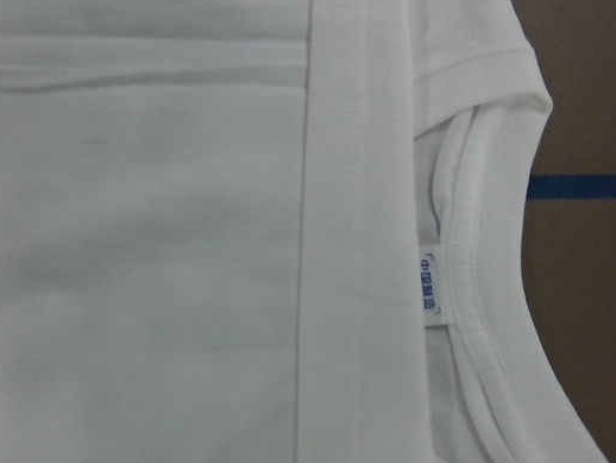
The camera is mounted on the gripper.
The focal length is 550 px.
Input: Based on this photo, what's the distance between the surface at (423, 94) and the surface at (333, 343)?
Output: approximately 0.105 meters
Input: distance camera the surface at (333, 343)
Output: approximately 0.203 meters
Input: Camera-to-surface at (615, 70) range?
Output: approximately 0.223 meters
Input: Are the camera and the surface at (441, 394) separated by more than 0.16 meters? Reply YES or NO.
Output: YES
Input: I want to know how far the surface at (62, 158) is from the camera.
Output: approximately 0.213 meters
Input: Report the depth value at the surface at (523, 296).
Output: approximately 0.208 meters
